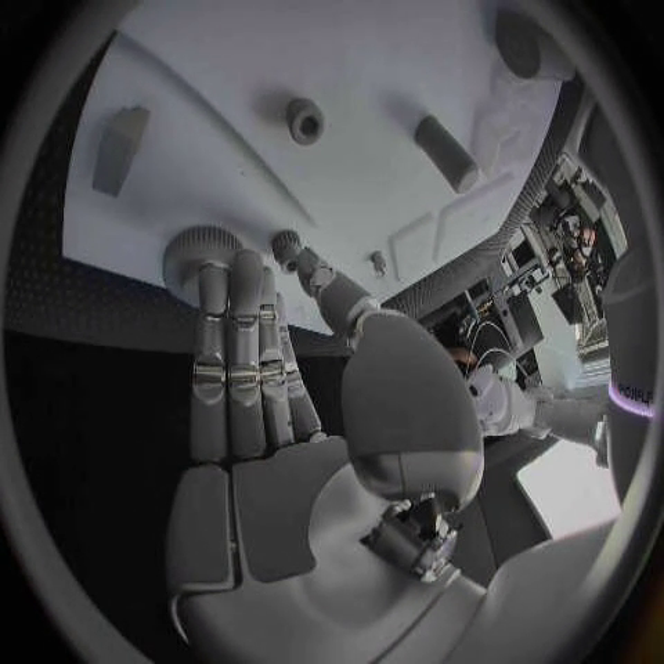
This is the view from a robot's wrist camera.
Question: Is pixel (346, 190) less than 0.2 meters out from the lens?
(a) Yes
(b) No
Answer: (a) Yes

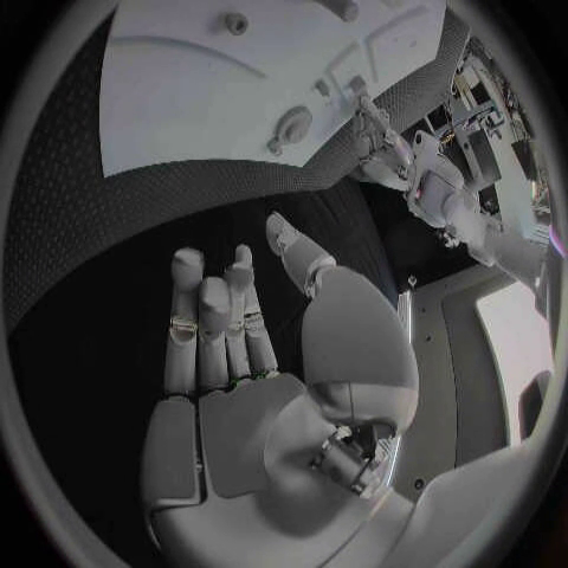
Question: Is pixel (162, 219) less than 0.34 meters out from the lens?
(a) No
(b) Yes
Answer: (b) Yes

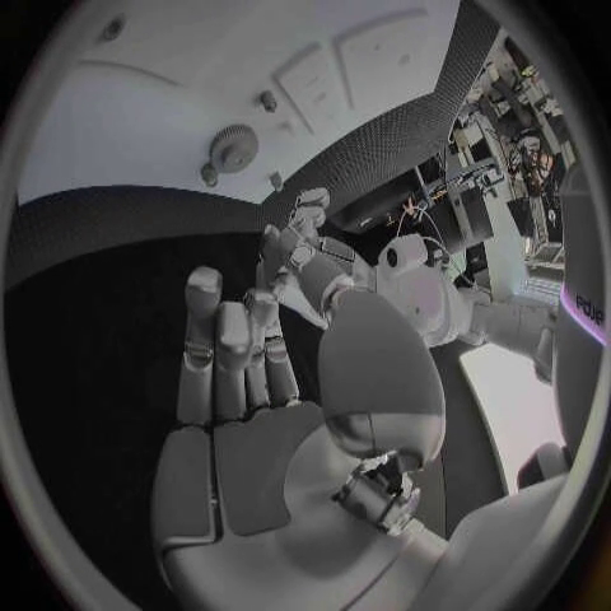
Question: Is pixel (307, 159) less than 0.1 meters out from the lens?
(a) No
(b) Yes
Answer: (a) No

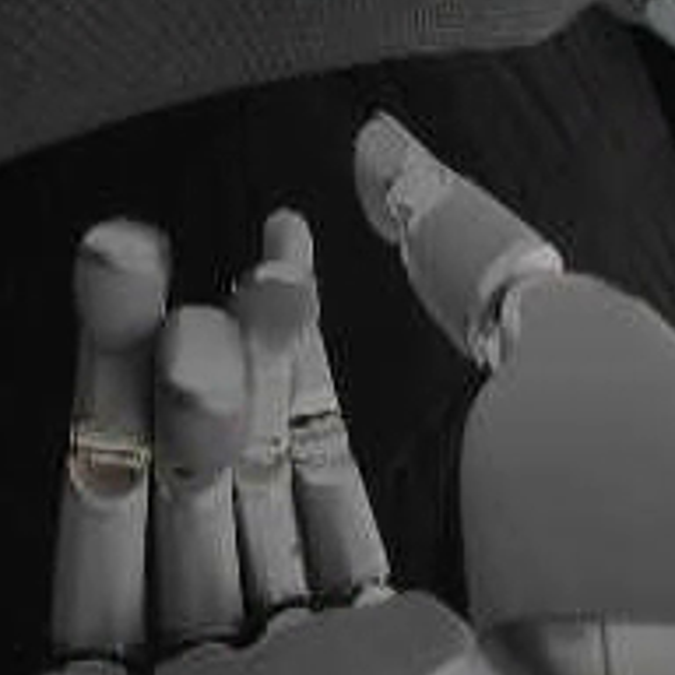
Question: Is pixel (529, 15) less than 0.9 meters out from the lens?
(a) Yes
(b) No
Answer: (a) Yes

